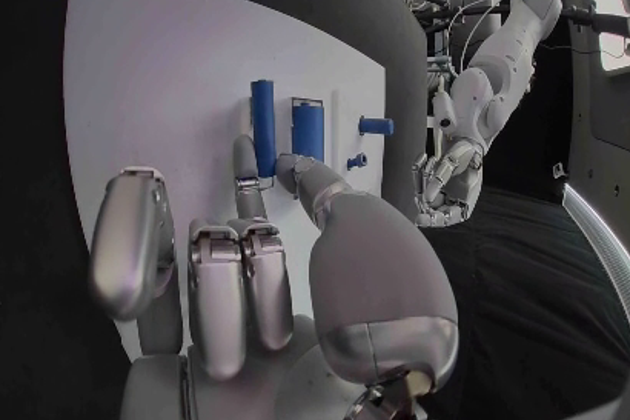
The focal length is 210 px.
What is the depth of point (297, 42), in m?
0.179
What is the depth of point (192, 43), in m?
0.117
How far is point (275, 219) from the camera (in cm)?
19.2
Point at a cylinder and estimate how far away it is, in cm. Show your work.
Location: (306, 114)
Edges: (292, 131), (323, 131)
Apparent size = 323 − 292 = 31 px
Actual size ≈ 2.6 cm
Depth = focal length × actual size / apparent size = 210 × 2.6 / 31 = 17.6 cm
